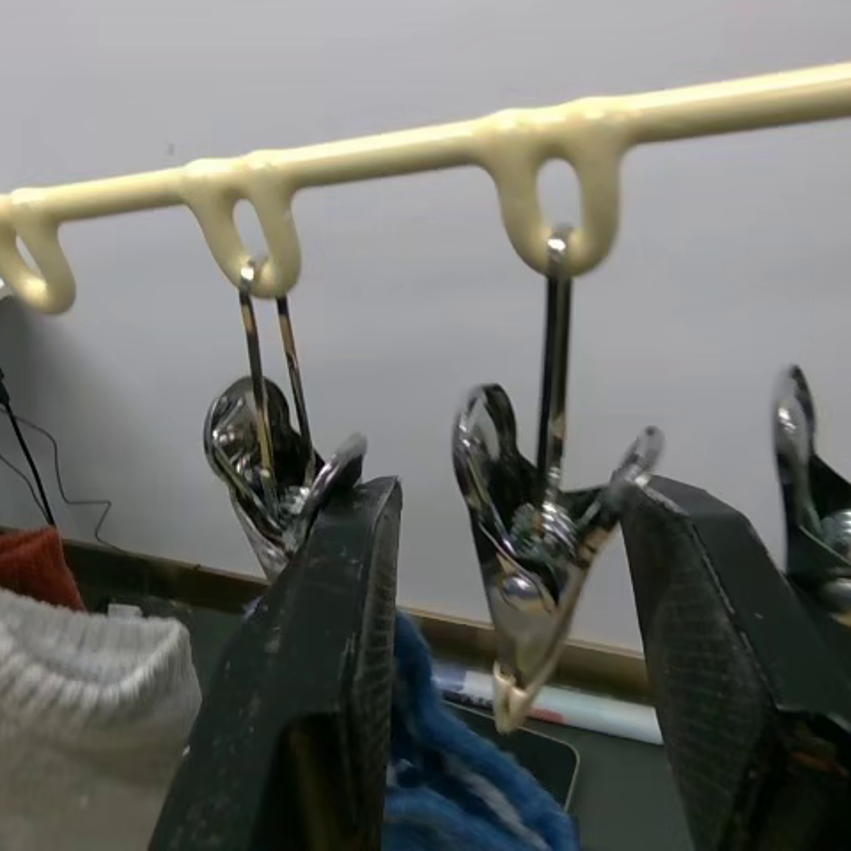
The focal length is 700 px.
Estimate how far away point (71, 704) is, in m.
0.164
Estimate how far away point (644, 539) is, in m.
0.094
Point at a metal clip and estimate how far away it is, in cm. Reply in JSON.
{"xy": [541, 532], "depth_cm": 10.7}
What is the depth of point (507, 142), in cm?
8.6
